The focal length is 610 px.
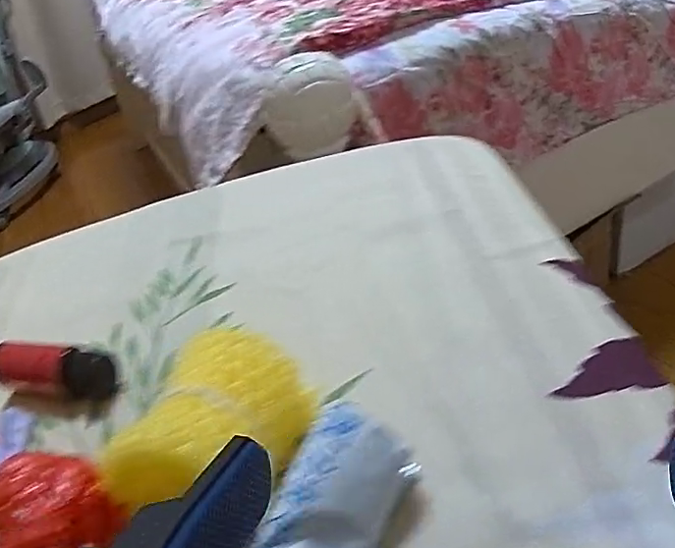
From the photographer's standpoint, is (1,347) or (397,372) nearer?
(397,372)

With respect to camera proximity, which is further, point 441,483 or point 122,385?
point 122,385

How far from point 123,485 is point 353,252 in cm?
16.5

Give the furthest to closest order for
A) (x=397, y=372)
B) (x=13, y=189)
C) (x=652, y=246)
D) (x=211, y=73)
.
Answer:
(x=13, y=189)
(x=652, y=246)
(x=211, y=73)
(x=397, y=372)

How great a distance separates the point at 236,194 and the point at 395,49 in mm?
341

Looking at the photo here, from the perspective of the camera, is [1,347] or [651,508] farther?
[1,347]

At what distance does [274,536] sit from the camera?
0.509 feet

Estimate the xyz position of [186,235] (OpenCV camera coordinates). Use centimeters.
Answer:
(-8.8, -2.2, 34.2)

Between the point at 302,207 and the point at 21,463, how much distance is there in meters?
0.212

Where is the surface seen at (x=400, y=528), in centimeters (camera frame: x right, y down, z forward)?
(1.7, 7.9, 17.5)

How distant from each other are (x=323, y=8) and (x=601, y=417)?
615mm

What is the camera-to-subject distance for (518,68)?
68.0 cm

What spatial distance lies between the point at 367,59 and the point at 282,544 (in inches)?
21.62

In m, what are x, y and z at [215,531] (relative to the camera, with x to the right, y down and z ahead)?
(-0.023, 0.044, 0.097)

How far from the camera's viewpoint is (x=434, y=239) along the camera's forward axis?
0.957 ft

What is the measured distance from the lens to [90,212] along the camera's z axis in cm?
190.7

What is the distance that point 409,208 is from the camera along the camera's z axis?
31.8cm

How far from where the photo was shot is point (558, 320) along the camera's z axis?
0.233 m

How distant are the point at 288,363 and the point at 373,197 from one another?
15.7cm

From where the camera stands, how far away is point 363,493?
0.166 metres

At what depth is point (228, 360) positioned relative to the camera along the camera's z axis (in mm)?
188

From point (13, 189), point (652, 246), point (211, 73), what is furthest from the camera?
point (13, 189)

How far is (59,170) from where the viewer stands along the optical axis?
7.490 ft
